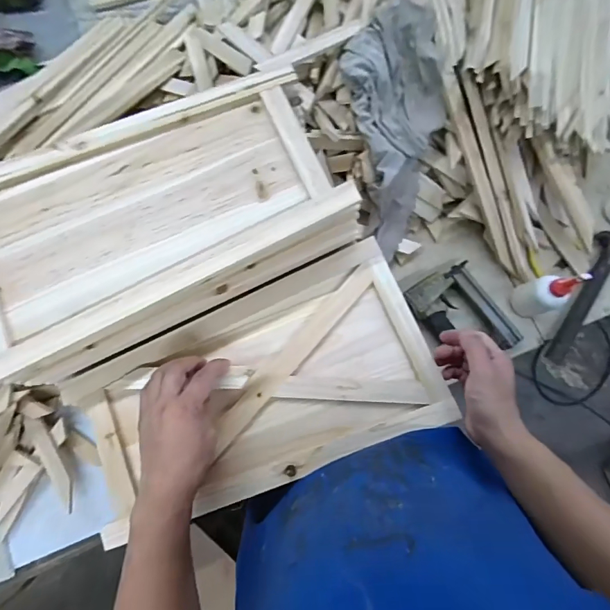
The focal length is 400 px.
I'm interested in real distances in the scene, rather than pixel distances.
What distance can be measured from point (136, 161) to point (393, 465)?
457 mm

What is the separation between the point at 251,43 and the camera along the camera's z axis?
2.212ft

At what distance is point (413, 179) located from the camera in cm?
70.9

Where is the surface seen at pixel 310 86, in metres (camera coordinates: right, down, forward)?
(0.009, -0.375, 0.688)

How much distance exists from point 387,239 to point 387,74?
0.879 feet

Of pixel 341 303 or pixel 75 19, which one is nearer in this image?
pixel 341 303

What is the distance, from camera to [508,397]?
430 mm

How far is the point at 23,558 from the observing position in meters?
0.670

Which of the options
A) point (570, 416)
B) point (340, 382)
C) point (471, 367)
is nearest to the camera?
point (471, 367)

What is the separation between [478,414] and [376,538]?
0.648 feet

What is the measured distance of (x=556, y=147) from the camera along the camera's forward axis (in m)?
0.697

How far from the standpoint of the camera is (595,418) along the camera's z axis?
1267 mm

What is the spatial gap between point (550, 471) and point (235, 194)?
1.491 feet

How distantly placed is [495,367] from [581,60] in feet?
1.987

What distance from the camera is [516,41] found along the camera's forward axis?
0.660m

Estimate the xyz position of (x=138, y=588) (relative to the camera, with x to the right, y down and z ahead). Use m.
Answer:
(-0.149, 0.254, 0.359)

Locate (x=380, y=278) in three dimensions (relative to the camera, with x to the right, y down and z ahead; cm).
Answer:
(9.9, -3.5, 52.7)

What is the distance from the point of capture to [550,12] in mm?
694

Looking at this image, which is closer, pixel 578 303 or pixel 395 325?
pixel 395 325

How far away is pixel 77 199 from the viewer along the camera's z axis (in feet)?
1.587

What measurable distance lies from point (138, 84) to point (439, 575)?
2.893 ft

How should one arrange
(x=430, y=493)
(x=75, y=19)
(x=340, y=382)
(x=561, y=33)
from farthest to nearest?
1. (x=75, y=19)
2. (x=561, y=33)
3. (x=340, y=382)
4. (x=430, y=493)

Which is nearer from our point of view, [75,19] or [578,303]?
[578,303]
